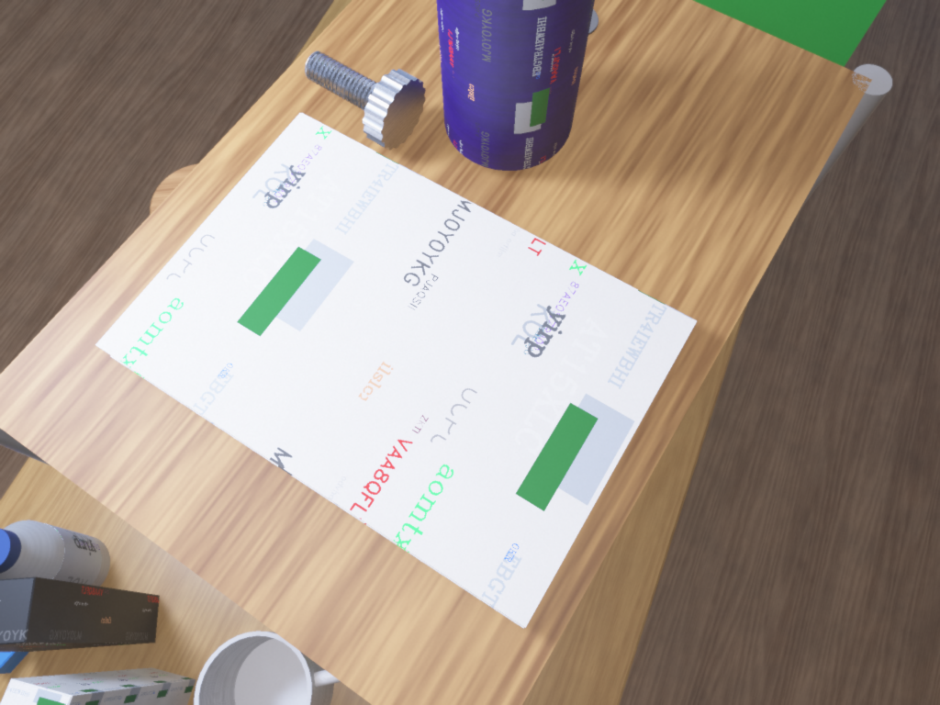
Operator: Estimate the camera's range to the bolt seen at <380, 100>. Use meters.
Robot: 0.352
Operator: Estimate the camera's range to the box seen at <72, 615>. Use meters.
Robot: 0.465
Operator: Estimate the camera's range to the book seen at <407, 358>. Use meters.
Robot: 0.324
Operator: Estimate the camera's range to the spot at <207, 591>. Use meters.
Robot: 0.596
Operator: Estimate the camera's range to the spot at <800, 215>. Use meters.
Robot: 1.422
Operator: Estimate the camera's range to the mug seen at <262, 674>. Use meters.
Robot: 0.568
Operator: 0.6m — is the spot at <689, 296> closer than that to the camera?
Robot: yes
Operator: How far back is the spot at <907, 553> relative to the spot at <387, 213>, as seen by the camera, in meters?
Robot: 0.828
